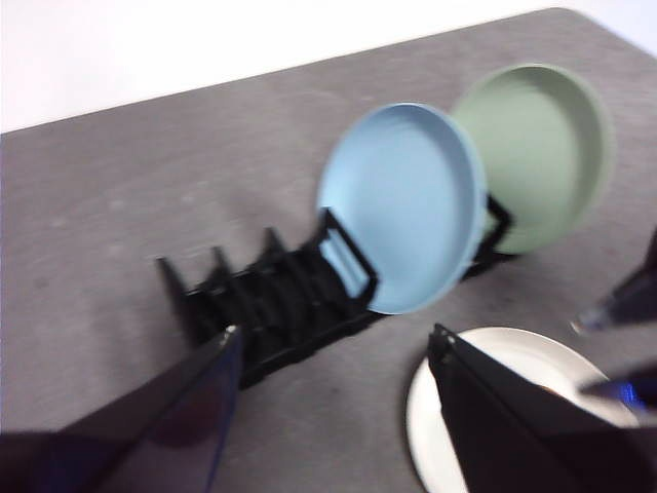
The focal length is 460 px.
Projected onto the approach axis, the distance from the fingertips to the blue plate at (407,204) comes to 0.333 m.
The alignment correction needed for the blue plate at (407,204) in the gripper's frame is 0.070 m to the right and 0.050 m down.
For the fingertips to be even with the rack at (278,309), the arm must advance 0.303 m.
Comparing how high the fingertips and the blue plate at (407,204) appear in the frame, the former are lower.
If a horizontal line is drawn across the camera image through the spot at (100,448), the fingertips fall above it.
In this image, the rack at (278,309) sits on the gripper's left.
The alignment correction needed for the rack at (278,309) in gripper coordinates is 0.058 m to the left and 0.152 m down.
